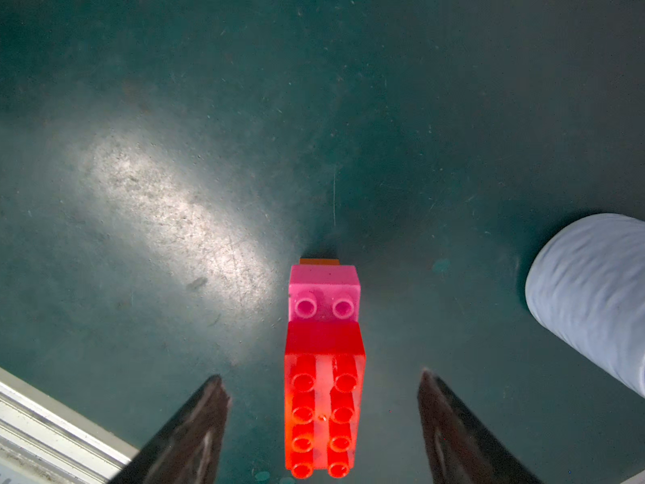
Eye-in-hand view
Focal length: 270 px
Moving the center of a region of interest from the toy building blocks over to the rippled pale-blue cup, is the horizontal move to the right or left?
right
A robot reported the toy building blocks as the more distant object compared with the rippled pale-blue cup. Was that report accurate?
no
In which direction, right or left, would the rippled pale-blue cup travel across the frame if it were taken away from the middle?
right
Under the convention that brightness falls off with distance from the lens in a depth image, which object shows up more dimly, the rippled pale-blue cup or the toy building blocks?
the rippled pale-blue cup
